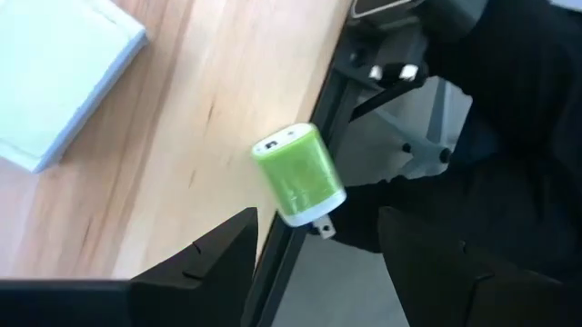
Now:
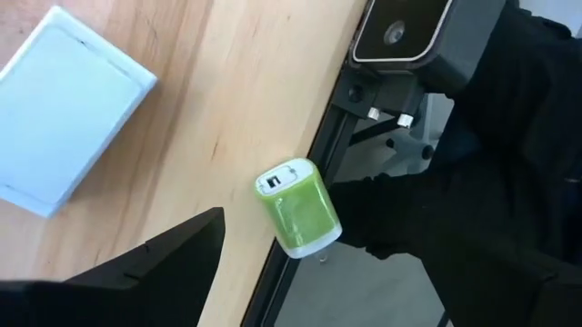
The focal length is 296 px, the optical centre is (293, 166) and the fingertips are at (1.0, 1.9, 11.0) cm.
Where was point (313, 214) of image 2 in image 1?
[313, 176]
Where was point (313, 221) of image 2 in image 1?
[313, 184]
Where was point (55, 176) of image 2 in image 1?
[39, 127]
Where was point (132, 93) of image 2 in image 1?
[119, 40]
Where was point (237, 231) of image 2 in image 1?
[235, 199]
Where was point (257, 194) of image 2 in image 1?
[254, 157]
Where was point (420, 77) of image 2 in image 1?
[423, 24]
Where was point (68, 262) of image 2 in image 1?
[59, 232]
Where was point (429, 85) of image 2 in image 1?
[433, 32]
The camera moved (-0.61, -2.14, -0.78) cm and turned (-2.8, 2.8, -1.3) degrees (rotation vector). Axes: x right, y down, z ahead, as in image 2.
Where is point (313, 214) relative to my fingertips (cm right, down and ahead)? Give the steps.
Same point in image 1: (313, 176)
Lens distortion: small
Without the rotation = (313, 176) rotated by (2.8, -2.8, 1.3) degrees = (298, 162)
Disparity in y = 162 - 214 = -52 px
Pixels from centre = 162 - 166 = -4 px
Depth = (focal length * move down - pixels from centre * move ahead) / disparity = (296 * (-2.14) - (-4) * (-0.78)) / (-52) = (-633.44 - 3.12) / (-52) = -636.56 / (-52) = 12.2 cm
Right of the camera = (x - centre x) * depth / focal length = (313 - 293) * 12.2 / 296 = 0.8 cm
Down from the camera = (y - centre y) * depth / focal length = (214 - 166) * 12.2 / 296 = 2.0 cm
Offset = (right, down, depth) - fingertips = (0.8, 2.0, 12.2) - (1.0, 1.9, 11.0) = (-0.2, 0.1, 1.2) cm
Is that point where the fingertips would close? maybe
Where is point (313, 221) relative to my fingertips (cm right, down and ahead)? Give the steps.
Same point in image 1: (313, 184)
Lens distortion: small
Without the rotation = (313, 184) rotated by (2.8, -2.8, 1.3) degrees = (298, 170)
Disparity in y = 170 - 221 = -51 px
Pixels from centre = 170 - 166 = 4 px
Depth = (focal length * move down - pixels from centre * move ahead) / disparity = (296 * (-2.14) - 4 * (-0.78)) / (-51) = (-633.44 - (-3.12)) / (-51) = -630.32 / (-51) = 12.4 cm
Right of the camera = (x - centre x) * depth / focal length = (313 - 293) * 12.4 / 296 = 0.8 cm
Down from the camera = (y - centre y) * depth / focal length = (221 - 166) * 12.4 / 296 = 2.3 cm
Offset = (right, down, depth) - fingertips = (0.8, 2.3, 12.4) - (1.0, 1.9, 11.0) = (-0.2, 0.4, 1.4) cm
Is that point where the fingertips would close? maybe
